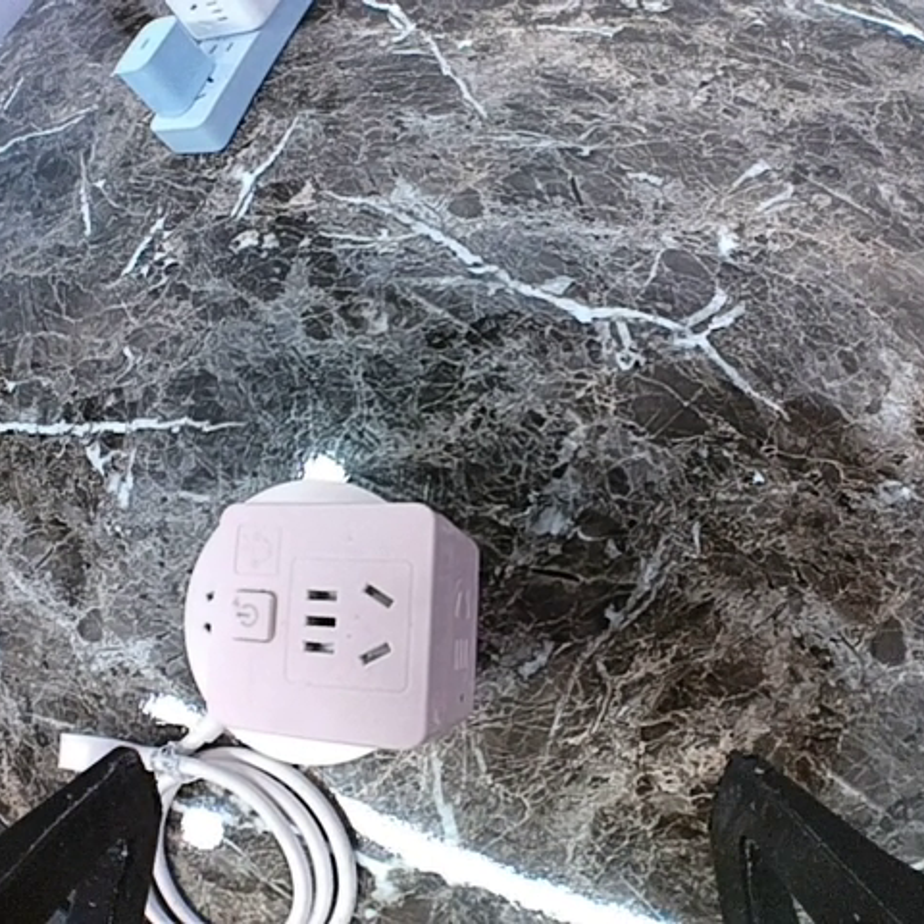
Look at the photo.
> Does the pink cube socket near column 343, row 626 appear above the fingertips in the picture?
Yes.
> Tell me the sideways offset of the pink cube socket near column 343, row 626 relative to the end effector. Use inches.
For the pink cube socket near column 343, row 626: 0.9 inches to the left.
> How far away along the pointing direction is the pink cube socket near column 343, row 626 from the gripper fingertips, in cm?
Estimated 5.9 centimetres.
